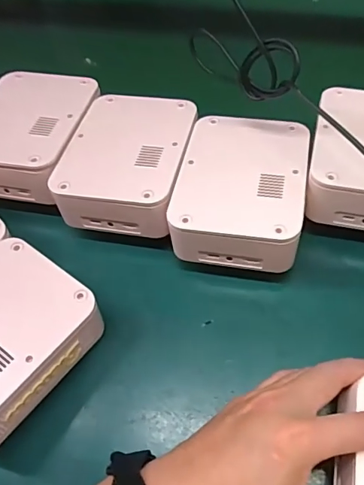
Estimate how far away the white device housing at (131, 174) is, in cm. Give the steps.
Opposite edges: (66, 224), (195, 105)
Physical size ~ 14.9 cm
Apparent size = sqrt((195 - 66)**2 + (224 - 105)**2) = 176 px
Focal length ~ 460 px
Distance from the camera = focal length * physical size / apparent size = 460 * 14.9 / 176 = 38.9 cm
